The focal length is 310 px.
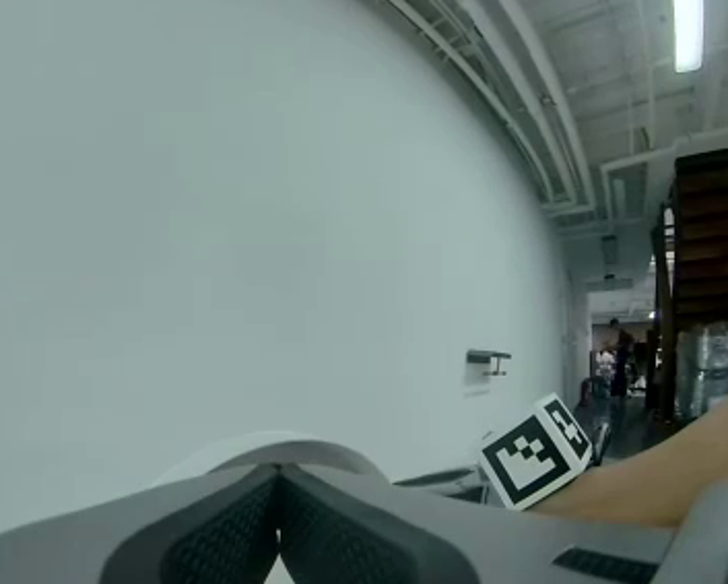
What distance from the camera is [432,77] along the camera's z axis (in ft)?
4.590

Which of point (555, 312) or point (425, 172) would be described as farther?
point (555, 312)

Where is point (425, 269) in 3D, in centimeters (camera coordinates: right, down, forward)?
(19.9, -7.3, 103.7)

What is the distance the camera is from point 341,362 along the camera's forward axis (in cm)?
70.3

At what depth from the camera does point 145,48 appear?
420mm

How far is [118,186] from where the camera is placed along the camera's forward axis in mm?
378

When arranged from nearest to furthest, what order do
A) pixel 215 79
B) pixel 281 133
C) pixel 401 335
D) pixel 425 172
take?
pixel 215 79, pixel 281 133, pixel 401 335, pixel 425 172

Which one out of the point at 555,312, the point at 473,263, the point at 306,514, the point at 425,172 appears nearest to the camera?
the point at 306,514

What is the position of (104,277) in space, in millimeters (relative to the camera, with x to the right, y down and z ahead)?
(-371, -27, 352)

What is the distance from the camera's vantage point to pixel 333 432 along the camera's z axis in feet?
2.178

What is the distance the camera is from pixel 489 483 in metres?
0.233

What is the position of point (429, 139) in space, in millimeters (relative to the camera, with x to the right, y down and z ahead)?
(279, -597, 1218)

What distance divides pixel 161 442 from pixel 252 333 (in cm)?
24.7

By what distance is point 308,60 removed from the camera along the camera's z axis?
2.481 ft

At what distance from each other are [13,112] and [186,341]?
18.70 inches

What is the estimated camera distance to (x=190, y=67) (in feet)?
1.613

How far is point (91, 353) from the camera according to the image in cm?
32.6

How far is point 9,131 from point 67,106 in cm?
10.3

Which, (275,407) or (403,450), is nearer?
(275,407)

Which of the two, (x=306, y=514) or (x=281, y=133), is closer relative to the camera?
(x=306, y=514)

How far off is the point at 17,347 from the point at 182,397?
0.858 ft

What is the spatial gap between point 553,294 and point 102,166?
3395 millimetres

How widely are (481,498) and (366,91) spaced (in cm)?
106.4
